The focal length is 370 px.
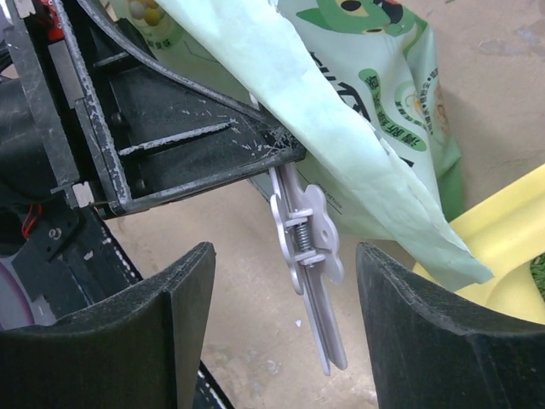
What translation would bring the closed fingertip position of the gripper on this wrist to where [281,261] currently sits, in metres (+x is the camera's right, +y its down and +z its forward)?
(0.003, 0.033, 0.182)

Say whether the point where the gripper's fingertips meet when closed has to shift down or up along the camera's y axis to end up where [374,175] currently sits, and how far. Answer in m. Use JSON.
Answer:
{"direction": "up", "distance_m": 0.028}

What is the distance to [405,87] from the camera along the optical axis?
0.212 m

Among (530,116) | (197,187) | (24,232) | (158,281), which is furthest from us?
(24,232)

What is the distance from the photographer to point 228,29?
0.135 m

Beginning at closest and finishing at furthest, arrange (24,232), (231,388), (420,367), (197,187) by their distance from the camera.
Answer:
1. (420,367)
2. (197,187)
3. (231,388)
4. (24,232)

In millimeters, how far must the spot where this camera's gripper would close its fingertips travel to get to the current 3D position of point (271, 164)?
36

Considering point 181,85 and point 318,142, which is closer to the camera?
point 318,142

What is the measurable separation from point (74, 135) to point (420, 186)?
0.138 metres

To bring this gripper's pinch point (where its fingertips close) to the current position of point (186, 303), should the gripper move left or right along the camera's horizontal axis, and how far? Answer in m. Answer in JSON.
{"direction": "left", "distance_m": 0.029}

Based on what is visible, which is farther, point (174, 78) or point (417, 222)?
point (174, 78)

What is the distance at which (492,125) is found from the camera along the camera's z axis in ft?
0.915

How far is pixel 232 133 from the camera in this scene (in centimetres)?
15.9

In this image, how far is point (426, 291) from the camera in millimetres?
90

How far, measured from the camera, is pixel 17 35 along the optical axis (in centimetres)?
15.1

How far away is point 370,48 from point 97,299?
0.366 meters

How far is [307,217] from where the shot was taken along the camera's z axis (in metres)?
0.160

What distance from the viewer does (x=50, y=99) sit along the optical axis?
14.9 centimetres

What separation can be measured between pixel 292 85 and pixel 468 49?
0.240 meters

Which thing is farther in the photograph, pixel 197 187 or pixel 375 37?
pixel 375 37

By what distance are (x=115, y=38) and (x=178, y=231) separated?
248 millimetres

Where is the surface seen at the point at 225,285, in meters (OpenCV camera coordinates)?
(-0.044, 0.076, 0.349)

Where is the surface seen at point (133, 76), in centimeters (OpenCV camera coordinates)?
(-6.0, -5.6, 16.4)

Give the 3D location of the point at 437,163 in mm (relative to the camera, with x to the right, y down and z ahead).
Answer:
(107, -27, 235)

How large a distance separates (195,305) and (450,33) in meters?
0.309

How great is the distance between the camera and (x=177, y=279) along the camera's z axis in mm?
101

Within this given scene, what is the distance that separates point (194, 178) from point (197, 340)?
7.0cm
